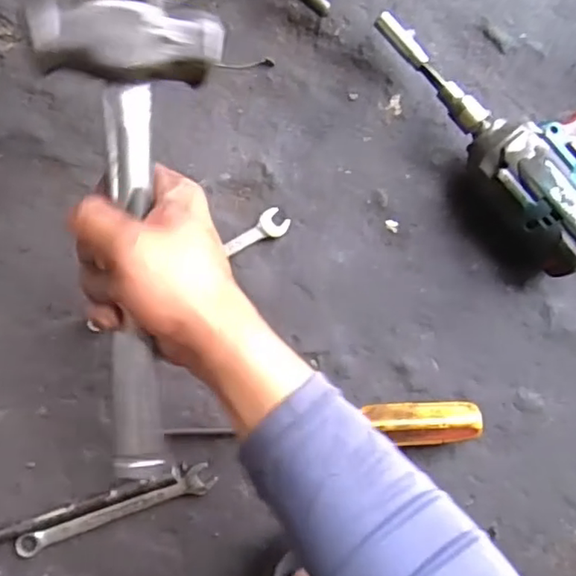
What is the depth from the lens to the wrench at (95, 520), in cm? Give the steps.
Edges: (14, 550), (215, 477)
Physical size across the line of sight ≈ 15.0 cm
Apparent size = √((215 - 14)² + (550 - 477)²) = 214 px
Focal length ≈ 600 px
Distance from the camera = focal length · physical size / apparent size = 600 · 15.0 / 214 = 42.1 cm
